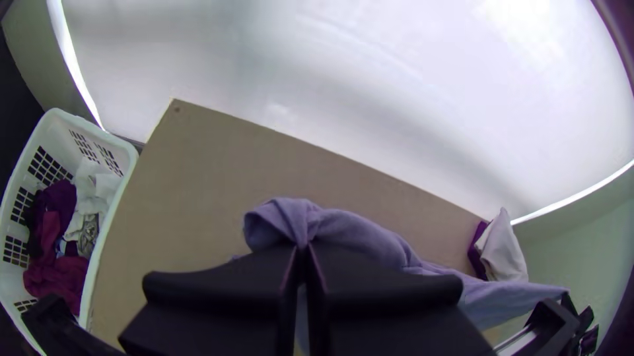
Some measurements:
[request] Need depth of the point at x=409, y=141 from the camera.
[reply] 46.5 centimetres
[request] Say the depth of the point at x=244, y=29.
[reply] 29.3 centimetres
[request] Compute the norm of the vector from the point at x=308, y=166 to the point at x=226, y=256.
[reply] 22.8 centimetres
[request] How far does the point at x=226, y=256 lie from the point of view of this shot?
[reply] 33.8 centimetres
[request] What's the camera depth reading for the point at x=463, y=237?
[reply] 53.7 centimetres
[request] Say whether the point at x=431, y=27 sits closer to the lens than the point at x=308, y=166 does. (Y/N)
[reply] Y
